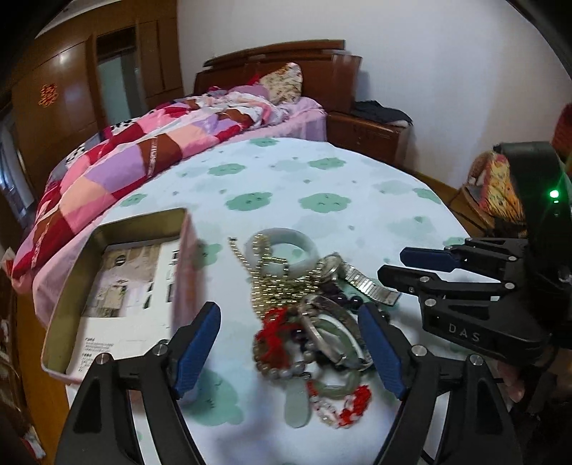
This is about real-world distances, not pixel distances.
What's the straight distance from pixel x=397, y=98 over to pixel x=174, y=89? Don't use digits. three hundred five centimetres
Which is further into the scene, pixel x=341, y=360 or pixel x=347, y=196? pixel x=347, y=196
Does pixel x=443, y=273 lie beyond 42 centimetres of the camera? True or false? false
In this picture, how far from the camera is pixel x=174, y=89? Don't use digits. two hundred thirty-five centimetres
What's nearer the camera in this picture, pixel x=397, y=98 or pixel x=218, y=67? pixel x=397, y=98
How much distance separates the camera from pixel x=399, y=159? Don't use digits. one hundred thirty-one centimetres
